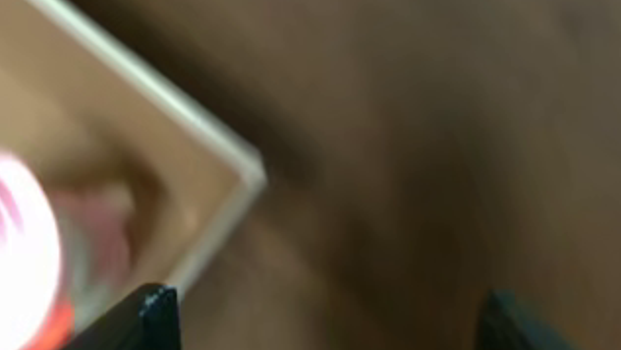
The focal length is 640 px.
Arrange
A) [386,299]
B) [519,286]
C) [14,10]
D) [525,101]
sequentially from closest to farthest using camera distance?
1. [14,10]
2. [386,299]
3. [519,286]
4. [525,101]

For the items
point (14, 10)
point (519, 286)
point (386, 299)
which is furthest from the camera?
point (519, 286)

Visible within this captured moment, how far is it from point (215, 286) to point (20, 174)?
11.9cm

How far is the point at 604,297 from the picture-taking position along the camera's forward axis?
36.5 centimetres

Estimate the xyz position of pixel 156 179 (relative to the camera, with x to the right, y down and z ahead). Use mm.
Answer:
(-68, 2, 285)

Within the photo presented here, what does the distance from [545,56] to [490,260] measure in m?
0.140

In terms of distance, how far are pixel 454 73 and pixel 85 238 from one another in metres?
0.234

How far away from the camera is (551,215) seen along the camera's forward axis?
36.7cm

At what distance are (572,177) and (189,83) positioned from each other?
0.755 ft

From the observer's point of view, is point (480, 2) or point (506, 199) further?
point (480, 2)

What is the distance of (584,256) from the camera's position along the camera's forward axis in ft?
1.206

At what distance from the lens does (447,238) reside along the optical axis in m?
0.341

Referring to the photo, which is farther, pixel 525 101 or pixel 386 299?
pixel 525 101

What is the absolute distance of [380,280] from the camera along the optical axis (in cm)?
32.3

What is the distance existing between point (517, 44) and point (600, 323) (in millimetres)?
169

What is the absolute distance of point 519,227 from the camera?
358mm

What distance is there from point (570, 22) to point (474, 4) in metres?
0.074

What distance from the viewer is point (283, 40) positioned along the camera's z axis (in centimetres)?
33.7

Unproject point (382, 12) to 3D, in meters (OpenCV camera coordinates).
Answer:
(0.042, -0.094, 0.361)

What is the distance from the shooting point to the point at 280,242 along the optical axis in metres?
0.311

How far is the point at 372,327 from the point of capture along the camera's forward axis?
1.035 ft

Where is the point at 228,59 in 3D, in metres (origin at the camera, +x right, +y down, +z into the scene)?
(-0.042, -0.059, 0.323)

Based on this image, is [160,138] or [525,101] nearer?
[160,138]
